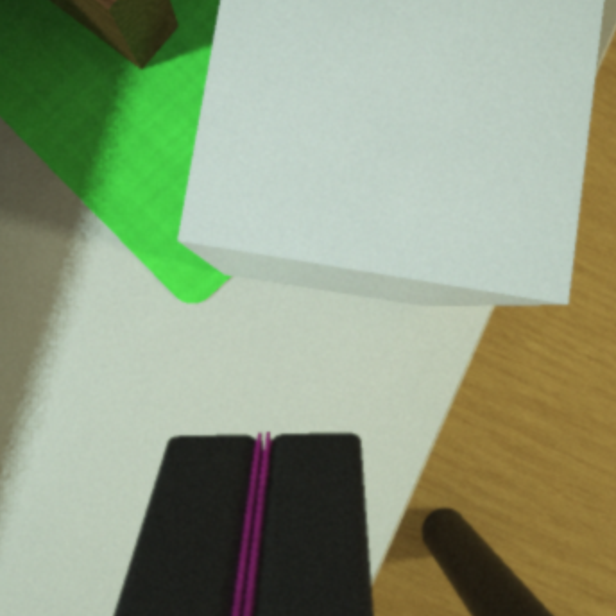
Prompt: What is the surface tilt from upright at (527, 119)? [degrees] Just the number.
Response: 90

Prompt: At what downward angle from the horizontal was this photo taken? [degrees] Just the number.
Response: 86

